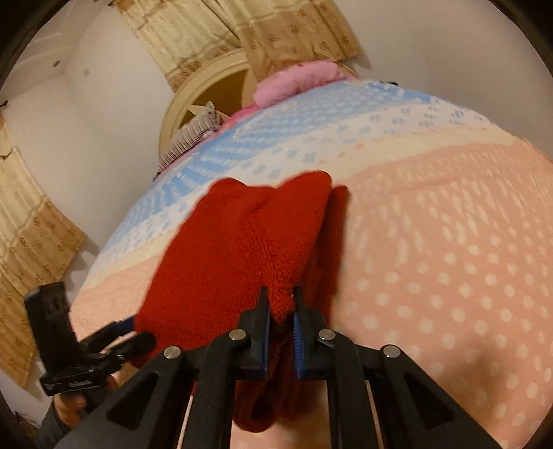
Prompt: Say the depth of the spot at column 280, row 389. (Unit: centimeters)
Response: 10.7 centimeters.

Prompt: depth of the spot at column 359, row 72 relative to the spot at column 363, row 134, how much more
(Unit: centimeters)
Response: 89.6 centimeters.

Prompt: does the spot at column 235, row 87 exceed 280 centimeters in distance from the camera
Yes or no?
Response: No.

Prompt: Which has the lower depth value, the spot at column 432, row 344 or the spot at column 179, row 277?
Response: The spot at column 432, row 344.

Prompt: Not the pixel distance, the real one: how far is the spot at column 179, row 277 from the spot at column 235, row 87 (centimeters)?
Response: 170.8 centimeters.

